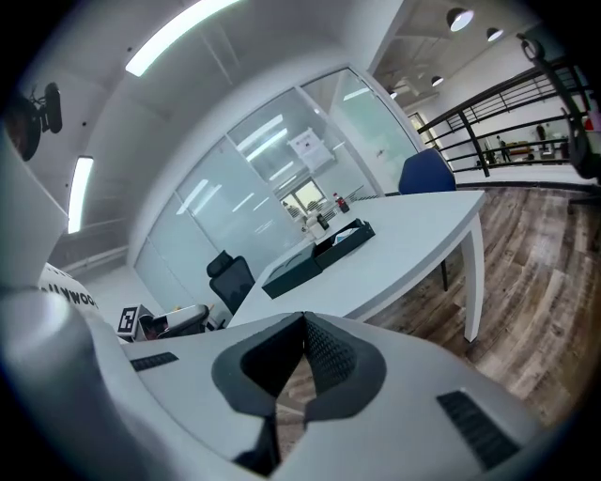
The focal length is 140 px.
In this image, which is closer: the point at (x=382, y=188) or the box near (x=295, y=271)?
box near (x=295, y=271)
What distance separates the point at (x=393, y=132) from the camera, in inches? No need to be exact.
59
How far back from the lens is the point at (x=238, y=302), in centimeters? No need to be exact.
131
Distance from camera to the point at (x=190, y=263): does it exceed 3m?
no
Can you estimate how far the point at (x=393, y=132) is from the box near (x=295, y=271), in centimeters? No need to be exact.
227
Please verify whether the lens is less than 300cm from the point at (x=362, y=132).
yes
